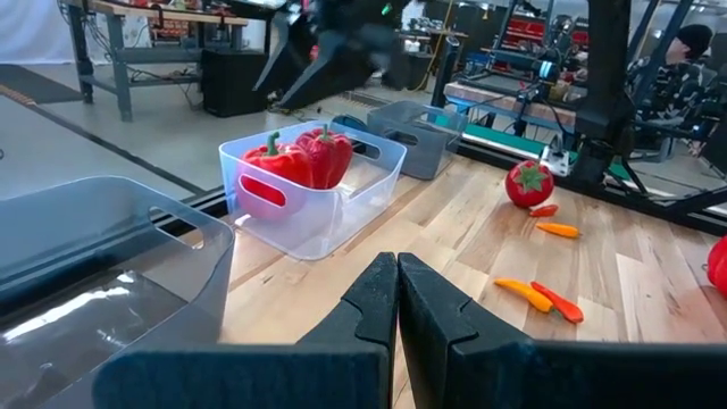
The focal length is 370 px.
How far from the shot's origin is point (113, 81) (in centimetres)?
324.0

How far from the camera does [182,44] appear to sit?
3.584m

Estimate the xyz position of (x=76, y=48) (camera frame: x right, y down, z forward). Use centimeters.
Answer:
(-254.3, -140.0, 319.8)

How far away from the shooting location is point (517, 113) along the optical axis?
168.8 cm

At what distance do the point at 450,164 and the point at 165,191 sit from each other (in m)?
2.007

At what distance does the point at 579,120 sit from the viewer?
62.3 cm

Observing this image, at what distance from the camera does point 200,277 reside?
0.307 metres

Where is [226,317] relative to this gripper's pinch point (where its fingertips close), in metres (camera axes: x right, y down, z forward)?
(-0.116, 0.064, 0.168)

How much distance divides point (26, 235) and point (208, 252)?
4.94 inches

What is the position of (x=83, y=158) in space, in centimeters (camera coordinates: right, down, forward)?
(-184.3, -32.0, 237.5)

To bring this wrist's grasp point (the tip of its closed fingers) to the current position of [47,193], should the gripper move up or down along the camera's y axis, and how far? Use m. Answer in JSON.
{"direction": "up", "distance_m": 0.028}

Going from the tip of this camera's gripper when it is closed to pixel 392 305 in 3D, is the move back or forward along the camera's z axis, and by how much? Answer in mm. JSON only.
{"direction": "back", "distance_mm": 38}

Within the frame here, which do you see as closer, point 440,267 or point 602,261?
point 440,267

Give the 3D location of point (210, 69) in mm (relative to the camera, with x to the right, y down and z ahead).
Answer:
(-1447, -1284, 3411)

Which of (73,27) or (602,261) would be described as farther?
(73,27)

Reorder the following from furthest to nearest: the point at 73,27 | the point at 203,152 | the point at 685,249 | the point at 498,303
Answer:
the point at 73,27, the point at 203,152, the point at 685,249, the point at 498,303

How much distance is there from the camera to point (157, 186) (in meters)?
2.201

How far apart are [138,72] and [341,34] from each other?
3958mm

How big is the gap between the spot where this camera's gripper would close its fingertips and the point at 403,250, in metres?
0.294

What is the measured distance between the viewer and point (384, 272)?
0.089 meters

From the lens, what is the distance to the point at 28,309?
0.830ft

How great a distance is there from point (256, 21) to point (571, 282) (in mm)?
4514

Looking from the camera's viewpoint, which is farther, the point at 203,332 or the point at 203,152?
the point at 203,152

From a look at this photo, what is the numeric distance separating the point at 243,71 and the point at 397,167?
3516 mm

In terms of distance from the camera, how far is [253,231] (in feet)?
1.216

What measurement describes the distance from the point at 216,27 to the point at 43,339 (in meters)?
4.030

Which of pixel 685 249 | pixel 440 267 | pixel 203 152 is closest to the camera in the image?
pixel 440 267
